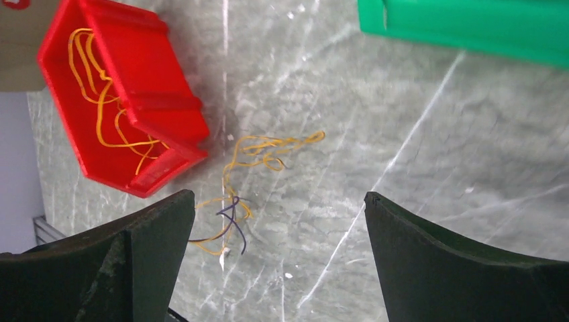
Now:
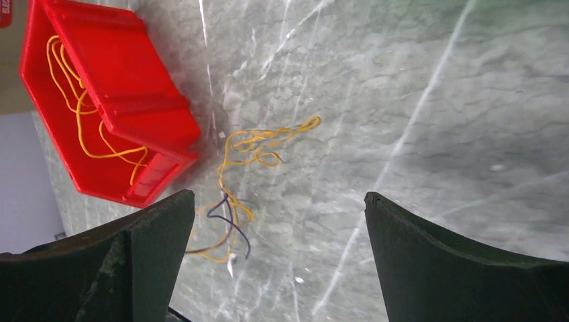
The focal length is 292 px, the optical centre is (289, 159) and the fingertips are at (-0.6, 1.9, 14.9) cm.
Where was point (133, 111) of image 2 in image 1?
[156, 108]
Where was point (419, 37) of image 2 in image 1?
[417, 78]
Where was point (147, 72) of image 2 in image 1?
[167, 72]
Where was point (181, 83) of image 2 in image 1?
[196, 85]
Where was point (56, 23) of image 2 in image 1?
[90, 19]
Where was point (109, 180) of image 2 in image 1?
[116, 168]
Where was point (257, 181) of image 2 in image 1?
[260, 182]
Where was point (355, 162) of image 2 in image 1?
[352, 174]
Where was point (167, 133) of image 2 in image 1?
[181, 130]
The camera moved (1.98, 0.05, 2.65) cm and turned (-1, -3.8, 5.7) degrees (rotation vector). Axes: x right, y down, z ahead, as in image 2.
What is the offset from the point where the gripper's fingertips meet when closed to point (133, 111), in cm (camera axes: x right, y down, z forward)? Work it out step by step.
Match in image 1: (156, 108)
Lens distortion: small
With the camera's turn undone = (156, 108) rotated by (1, 3.8, -5.7) degrees = (174, 116)
Disparity in x = 174 − 133 = 41 px
Pixels from centre = 174 − 289 = -115 px
Depth = (focal length × move right − pixels from centre × move ahead) ÷ disparity = (292 × 1.98 − (-115) × 2.65) ÷ 41 = (578.16 − (-304.75)) ÷ 41 = 882.91 ÷ 41 = 21.5 cm
Right of the camera = (x − centre x) × depth ÷ focal length = (133 − 289) × 21.5 ÷ 292 = -11.5 cm
Down from the camera = (y − centre y) × depth ÷ focal length = (111 − 159) × 21.5 ÷ 292 = -3.5 cm
Offset = (right, down, depth) − fingertips = (-11.5, -3.5, 21.5) − (-0.6, 1.9, 14.9) = (-10.9, -5.4, 6.6) cm
If I closed now, would that point be between the fingertips? no
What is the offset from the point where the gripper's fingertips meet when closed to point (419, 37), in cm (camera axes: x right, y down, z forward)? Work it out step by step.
Match in image 1: (417, 78)
Lens distortion: small
With the camera's turn undone = (417, 78) rotated by (1, 3.8, -5.7) degrees = (432, 56)
Disparity in y = 56 − 37 = 19 px
Pixels from centre = 56 − 159 = -103 px
Depth = (focal length × move down − pixels from centre × move ahead) ÷ disparity = (292 × 0.05 − (-103) × 2.65) ÷ 19 = (14.6 − (-272.95)) ÷ 19 = 287.55 ÷ 19 = 15.1 cm
Right of the camera = (x − centre x) × depth ÷ focal length = (419 − 289) × 15.1 ÷ 292 = 6.7 cm
Down from the camera = (y − centre y) × depth ÷ focal length = (37 − 159) × 15.1 ÷ 292 = -6.3 cm
Offset = (right, down, depth) − fingertips = (6.7, -6.3, 15.1) − (-0.6, 1.9, 14.9) = (7.3, -8.2, 0.2) cm
If I closed now, would that point be between the fingertips? no
